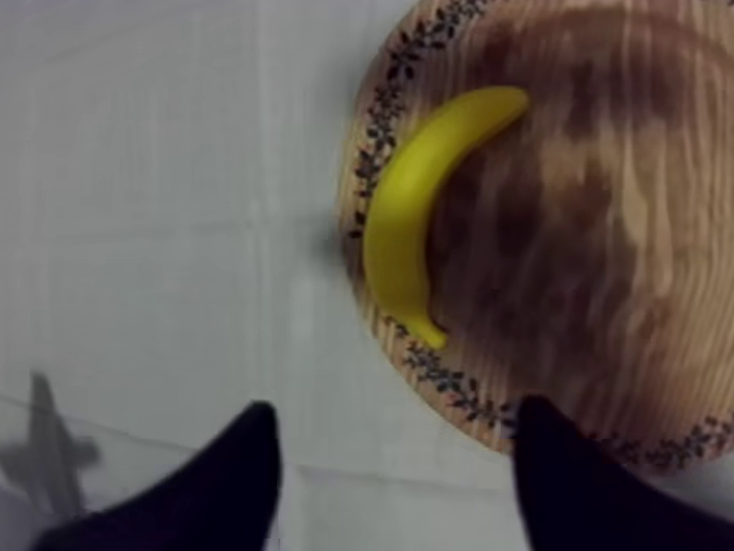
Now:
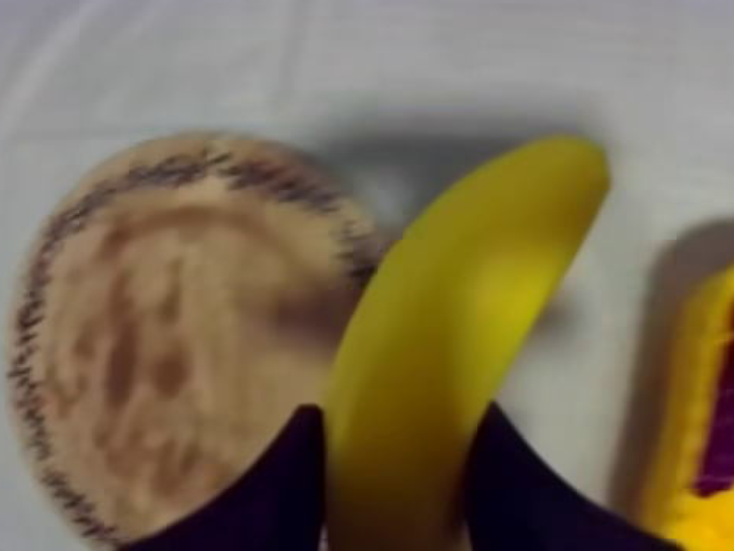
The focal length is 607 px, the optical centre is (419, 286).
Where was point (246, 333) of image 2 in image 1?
[680, 143]
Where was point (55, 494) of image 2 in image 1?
[416, 379]
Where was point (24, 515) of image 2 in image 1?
[357, 418]
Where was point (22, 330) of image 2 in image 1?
[362, 179]
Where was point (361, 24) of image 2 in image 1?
out of view
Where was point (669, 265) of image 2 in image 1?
out of view
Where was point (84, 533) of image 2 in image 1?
[459, 421]
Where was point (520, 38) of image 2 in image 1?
out of view
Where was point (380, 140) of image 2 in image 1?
out of view
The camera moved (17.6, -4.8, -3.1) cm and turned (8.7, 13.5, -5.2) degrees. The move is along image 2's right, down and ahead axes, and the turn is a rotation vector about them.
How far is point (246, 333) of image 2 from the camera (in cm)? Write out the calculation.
Same point in image 1: (680, 143)
Lens distortion: too large to triangulate
Depth by eye ~ 36.1 cm
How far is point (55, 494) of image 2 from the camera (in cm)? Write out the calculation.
Same point in image 1: (416, 379)
Lens distortion: too large to triangulate
Depth by eye ~ 36.7 cm
